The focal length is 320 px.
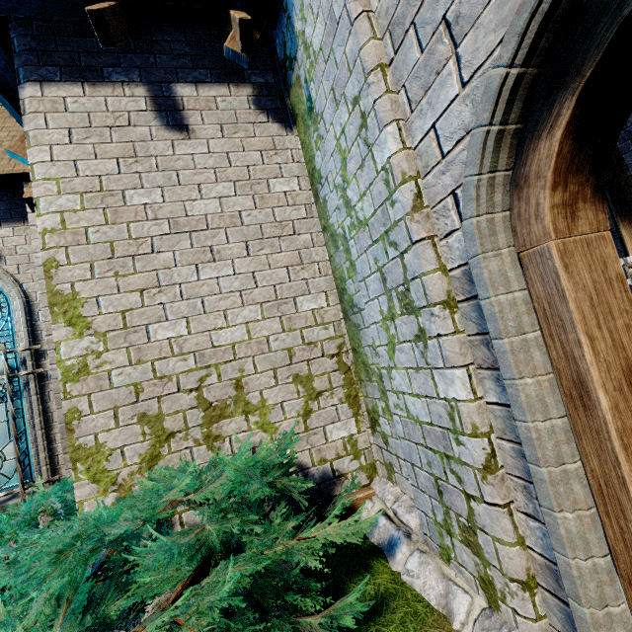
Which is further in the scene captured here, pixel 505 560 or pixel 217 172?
pixel 217 172

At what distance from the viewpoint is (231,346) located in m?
3.48

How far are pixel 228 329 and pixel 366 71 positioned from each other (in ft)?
8.55

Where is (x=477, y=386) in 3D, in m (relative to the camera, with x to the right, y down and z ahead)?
(0.88, 0.39, 1.73)

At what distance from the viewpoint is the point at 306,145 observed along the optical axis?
12.6 feet

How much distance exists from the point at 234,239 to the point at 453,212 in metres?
2.64

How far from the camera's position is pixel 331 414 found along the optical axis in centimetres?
363

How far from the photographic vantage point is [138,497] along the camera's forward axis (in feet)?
7.89

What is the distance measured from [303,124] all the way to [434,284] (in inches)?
119

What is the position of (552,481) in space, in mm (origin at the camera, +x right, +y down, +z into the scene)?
(973, 680, 1300)

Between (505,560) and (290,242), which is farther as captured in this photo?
(290,242)

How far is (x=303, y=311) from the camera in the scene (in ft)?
12.3

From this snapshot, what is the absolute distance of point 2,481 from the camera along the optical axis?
5211 mm

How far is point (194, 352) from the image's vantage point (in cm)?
338

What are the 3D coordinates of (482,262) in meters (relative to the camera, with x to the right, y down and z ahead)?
(0.74, -0.24, 1.40)

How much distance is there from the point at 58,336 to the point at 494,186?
12.5ft

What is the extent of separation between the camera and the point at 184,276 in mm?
3475

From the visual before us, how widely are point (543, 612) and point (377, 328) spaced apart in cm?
182

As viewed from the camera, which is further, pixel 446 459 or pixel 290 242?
pixel 290 242

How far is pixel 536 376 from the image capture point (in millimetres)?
1331

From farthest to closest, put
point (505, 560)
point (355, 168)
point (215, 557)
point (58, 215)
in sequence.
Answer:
1. point (58, 215)
2. point (355, 168)
3. point (215, 557)
4. point (505, 560)

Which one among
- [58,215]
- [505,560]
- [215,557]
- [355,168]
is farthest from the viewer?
[58,215]

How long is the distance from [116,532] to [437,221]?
2726 millimetres
